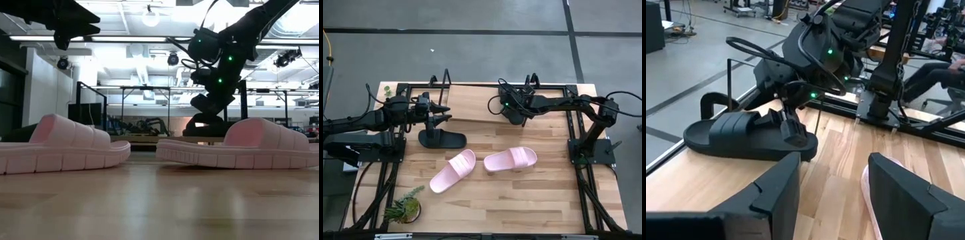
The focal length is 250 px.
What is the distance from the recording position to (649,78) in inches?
102.21

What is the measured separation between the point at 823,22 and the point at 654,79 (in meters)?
2.764

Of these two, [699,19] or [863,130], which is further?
[699,19]

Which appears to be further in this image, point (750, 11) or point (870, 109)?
point (750, 11)

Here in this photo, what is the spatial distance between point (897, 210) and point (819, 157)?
480 millimetres

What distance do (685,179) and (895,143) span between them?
0.502 meters

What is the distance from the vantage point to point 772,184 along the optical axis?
0.074m

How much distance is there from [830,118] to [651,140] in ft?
5.269

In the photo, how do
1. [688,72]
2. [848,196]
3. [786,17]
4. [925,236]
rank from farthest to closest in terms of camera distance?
[786,17] > [688,72] > [848,196] > [925,236]

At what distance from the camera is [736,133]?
46.5cm

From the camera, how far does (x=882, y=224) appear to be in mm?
87

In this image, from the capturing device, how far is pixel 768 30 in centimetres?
507.3

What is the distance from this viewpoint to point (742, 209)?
2.40 inches

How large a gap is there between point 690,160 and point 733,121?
0.110m

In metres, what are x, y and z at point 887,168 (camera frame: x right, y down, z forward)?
(0.029, 0.017, 0.086)

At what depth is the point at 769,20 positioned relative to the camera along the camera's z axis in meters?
5.638

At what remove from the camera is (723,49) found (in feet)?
12.227

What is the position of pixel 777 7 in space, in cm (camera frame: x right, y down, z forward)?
(-61.6, -249.4, 547.6)

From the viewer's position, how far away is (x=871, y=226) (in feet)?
1.350

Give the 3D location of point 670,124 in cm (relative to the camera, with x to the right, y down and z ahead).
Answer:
(-106.7, 3.9, 198.0)

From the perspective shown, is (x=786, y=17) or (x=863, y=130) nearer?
(x=863, y=130)

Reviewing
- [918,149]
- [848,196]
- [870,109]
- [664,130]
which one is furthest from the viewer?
[664,130]

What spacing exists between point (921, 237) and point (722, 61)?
3527mm
